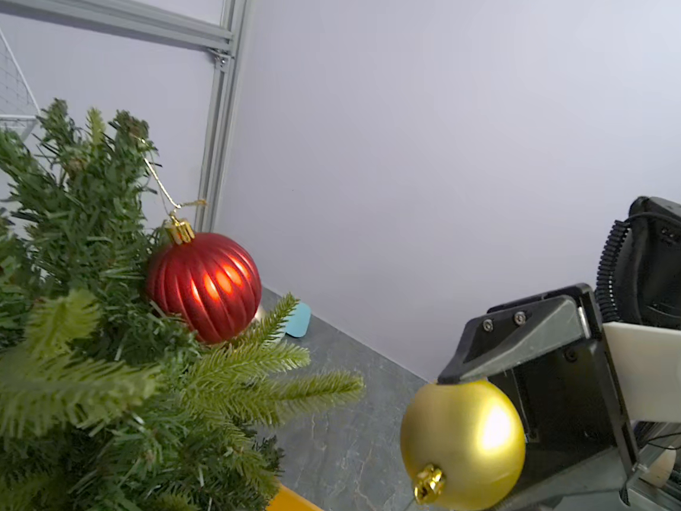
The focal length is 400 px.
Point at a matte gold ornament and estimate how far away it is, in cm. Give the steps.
Pixel: (462, 444)
Edges: (401, 452), (524, 441)
Apparent size = sqrt((524 - 401)**2 + (452 - 441)**2) = 123 px
Physical size ~ 5.0 cm
Depth = focal length * physical size / apparent size = 400 * 5.0 / 123 = 16.3 cm
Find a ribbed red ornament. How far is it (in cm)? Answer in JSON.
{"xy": [204, 287], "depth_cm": 19.5}
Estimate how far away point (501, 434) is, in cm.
15.7
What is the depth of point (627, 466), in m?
0.193
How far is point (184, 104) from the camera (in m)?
0.743
